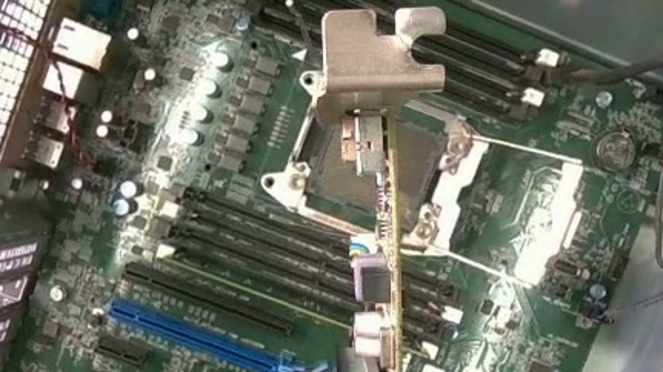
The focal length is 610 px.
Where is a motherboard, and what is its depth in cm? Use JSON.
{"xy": [194, 305], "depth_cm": 31.0}
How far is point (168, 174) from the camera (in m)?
0.308
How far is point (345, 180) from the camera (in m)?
0.309
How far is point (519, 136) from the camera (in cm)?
31.2
